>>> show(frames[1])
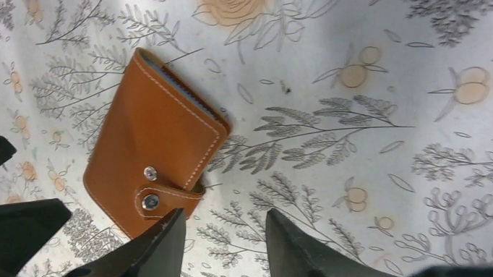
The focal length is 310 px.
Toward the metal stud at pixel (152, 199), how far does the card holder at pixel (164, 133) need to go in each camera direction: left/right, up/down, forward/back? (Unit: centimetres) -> Left by 0.9 cm, down by 3.7 cm, forward by 0.8 cm.
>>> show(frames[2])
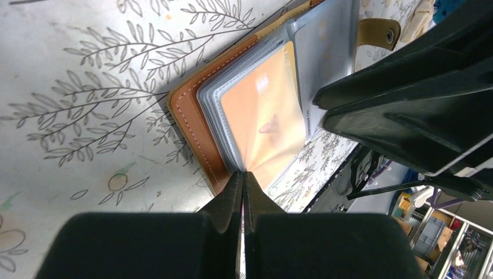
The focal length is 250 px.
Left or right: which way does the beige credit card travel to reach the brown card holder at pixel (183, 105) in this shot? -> Left.
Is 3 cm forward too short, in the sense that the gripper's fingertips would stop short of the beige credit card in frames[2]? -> No.
